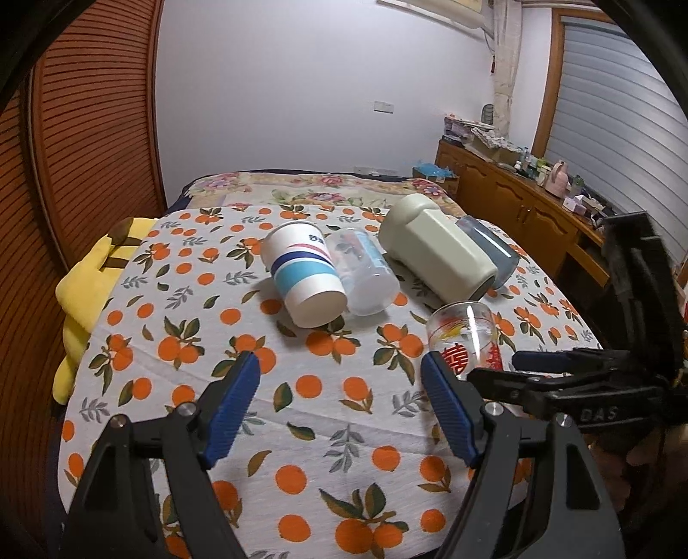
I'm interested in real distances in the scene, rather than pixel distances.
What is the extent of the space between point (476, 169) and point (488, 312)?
6.349 ft

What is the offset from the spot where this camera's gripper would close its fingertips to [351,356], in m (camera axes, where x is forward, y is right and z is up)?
(0.091, 0.008, -0.026)

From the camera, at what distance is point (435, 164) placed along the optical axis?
2179mm

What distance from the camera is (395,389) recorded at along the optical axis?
0.20 metres

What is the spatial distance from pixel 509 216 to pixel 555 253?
0.43 metres

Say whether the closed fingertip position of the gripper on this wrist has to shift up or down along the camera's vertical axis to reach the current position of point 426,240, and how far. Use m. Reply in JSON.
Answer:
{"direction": "up", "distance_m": 0.083}

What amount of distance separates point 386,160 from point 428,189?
950 millimetres

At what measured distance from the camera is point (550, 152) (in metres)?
1.35

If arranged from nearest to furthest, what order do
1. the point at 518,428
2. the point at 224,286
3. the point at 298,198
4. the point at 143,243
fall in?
the point at 518,428, the point at 224,286, the point at 143,243, the point at 298,198

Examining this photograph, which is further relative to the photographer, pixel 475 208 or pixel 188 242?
pixel 475 208

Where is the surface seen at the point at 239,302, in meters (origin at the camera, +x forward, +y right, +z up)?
(0.250, -0.102, -0.016)

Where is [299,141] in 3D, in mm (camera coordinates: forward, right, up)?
(1858, -339, 1149)

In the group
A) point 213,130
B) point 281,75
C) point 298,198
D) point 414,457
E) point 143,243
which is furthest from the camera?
point 213,130

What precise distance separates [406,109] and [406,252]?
214.3 centimetres

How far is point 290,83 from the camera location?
1510 mm

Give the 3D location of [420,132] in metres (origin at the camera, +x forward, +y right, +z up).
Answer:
(1.970, 0.691, 1.352)

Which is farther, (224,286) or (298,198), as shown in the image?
(298,198)

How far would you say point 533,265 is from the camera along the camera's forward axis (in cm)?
40.6

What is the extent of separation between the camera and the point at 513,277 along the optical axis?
1.185ft

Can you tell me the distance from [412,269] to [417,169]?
1.92m

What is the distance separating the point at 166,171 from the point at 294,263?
7.423ft

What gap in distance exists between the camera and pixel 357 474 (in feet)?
0.48

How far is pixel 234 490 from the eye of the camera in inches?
4.81

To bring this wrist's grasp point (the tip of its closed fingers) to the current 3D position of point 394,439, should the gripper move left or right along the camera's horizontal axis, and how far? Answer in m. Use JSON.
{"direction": "right", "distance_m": 0.038}

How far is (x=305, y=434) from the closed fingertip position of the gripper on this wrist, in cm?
8.1

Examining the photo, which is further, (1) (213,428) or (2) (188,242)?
(2) (188,242)

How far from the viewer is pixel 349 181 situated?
1.33 metres
